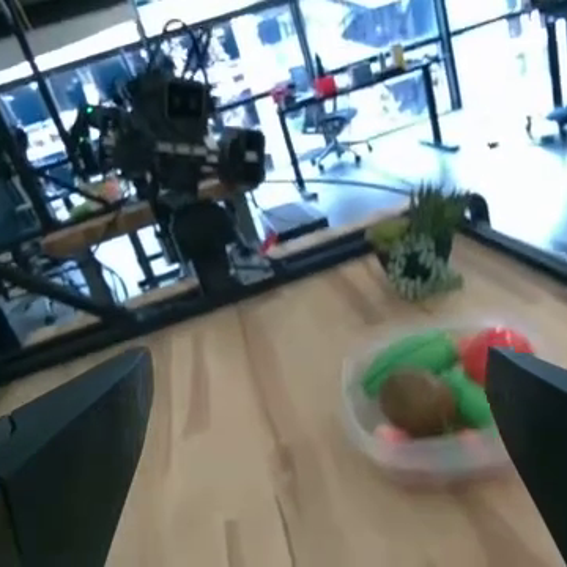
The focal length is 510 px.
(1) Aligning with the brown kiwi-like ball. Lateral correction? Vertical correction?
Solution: 8.9 centimetres right; 16.3 centimetres down
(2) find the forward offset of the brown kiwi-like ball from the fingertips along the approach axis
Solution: 24.2 centimetres
